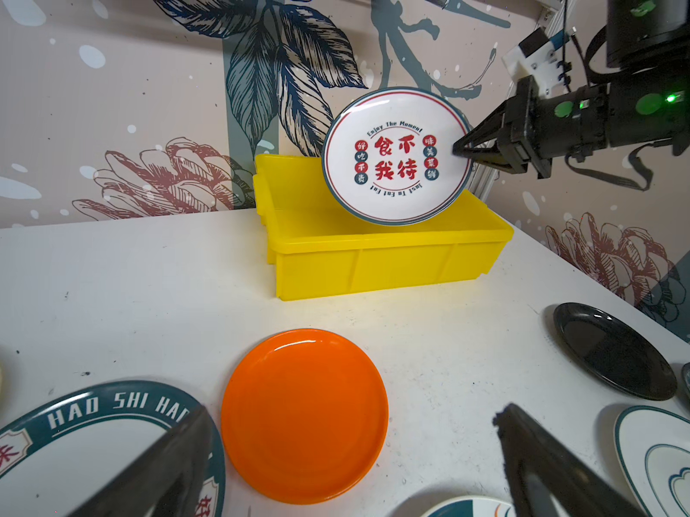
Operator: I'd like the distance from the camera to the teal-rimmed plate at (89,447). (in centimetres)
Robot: The depth is 23.1 cm.
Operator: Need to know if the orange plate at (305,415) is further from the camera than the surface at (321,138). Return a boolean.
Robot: false
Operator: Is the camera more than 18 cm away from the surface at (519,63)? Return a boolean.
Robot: true
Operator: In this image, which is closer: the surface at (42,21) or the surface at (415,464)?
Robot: The surface at (415,464) is in front.
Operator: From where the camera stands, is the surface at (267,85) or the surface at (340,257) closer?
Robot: The surface at (340,257).
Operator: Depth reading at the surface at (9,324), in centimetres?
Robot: The surface at (9,324) sits about 30.0 cm away.
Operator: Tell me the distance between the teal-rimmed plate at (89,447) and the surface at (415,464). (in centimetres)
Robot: Somewhere around 26.6 cm.
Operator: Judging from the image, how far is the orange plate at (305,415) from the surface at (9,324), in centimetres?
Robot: My estimate is 30.7 cm.
